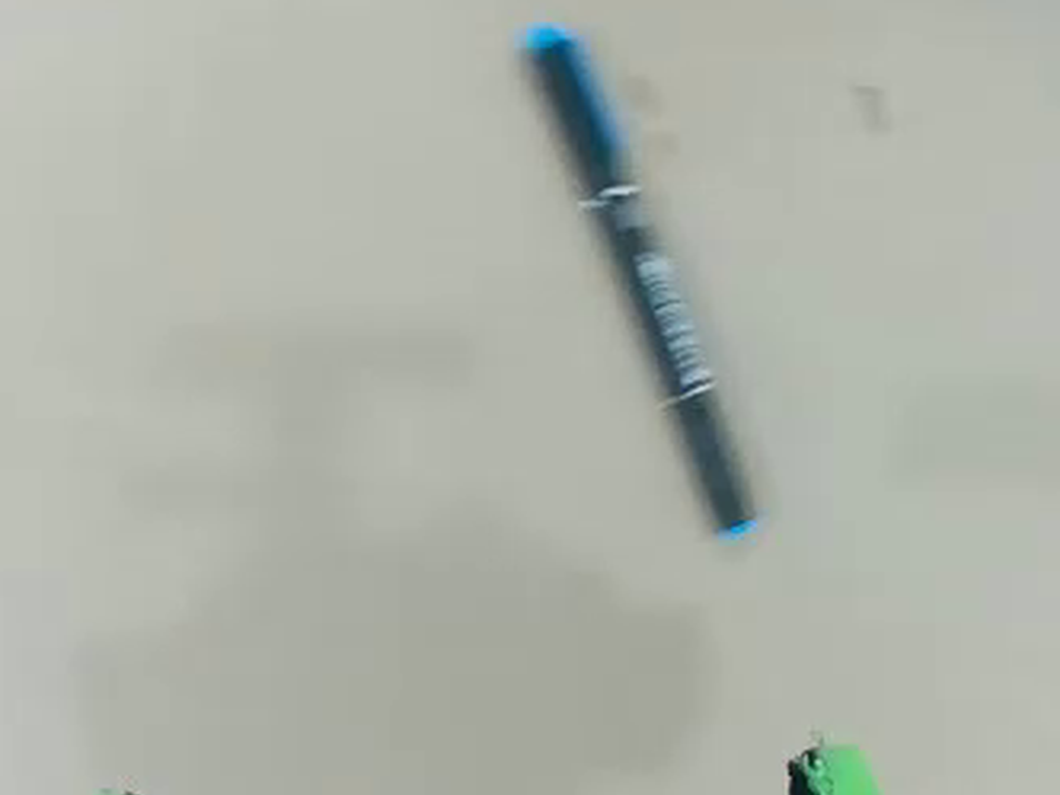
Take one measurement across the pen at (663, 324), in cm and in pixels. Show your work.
Physical size ≈ 13.2 cm
Edges: (540, 25), (749, 530)
Size in the image = √((749 − 540)² + (530 − 25)²) = 547 px
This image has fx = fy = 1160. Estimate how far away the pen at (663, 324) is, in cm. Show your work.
Distance from the camera = focal length × physical size ÷ size in the image = 1160 × 13.2 ÷ 547 = 28.0 cm
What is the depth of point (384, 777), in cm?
29.2
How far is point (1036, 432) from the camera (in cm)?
26.3
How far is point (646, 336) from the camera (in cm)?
27.6
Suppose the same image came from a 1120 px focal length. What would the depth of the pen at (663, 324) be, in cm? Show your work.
Distance from the camera = focal length × physical size ÷ size in the image = 1120 × 13.2 ÷ 547 = 27.0 cm
